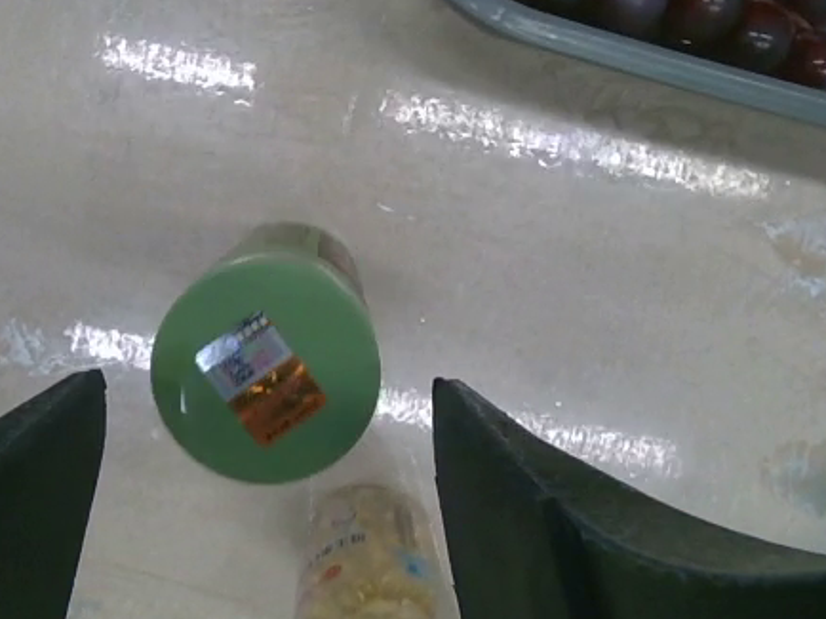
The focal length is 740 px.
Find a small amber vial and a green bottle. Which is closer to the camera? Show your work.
Small amber vial: at (373, 608), depth ≈ 19.9 cm
Green bottle: at (267, 351), depth ≈ 15.6 cm
Compare the depths: 15.6 < 19.9
Closer to the camera: green bottle
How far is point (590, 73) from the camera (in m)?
0.25
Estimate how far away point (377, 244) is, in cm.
25.8
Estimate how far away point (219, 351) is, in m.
0.16
